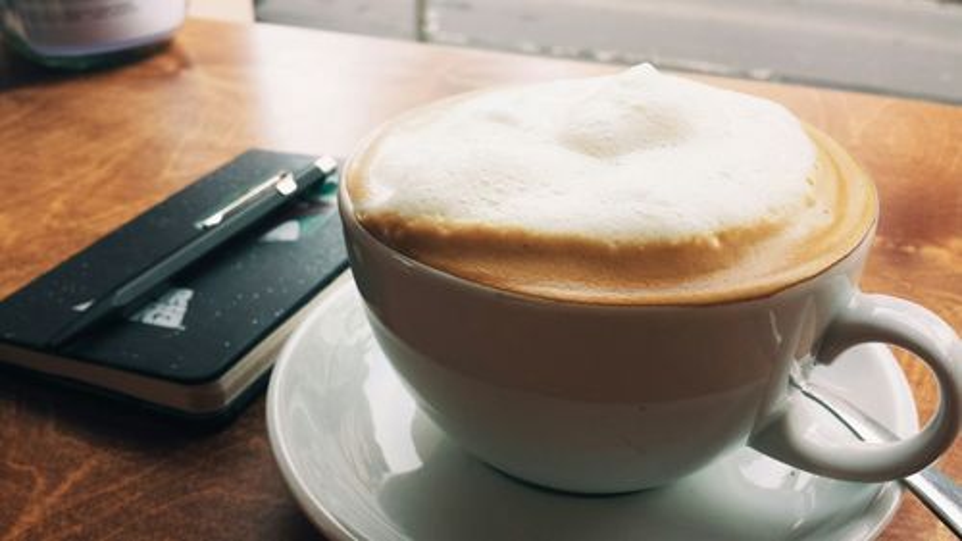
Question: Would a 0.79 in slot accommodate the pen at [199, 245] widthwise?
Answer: Yes

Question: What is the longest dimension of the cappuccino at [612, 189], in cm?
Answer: About 10.8 cm

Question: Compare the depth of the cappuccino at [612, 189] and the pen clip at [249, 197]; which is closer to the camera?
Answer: The cappuccino

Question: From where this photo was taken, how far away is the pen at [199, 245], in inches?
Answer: About 14.4 in

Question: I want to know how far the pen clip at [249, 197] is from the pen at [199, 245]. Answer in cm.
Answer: About 3.2 cm

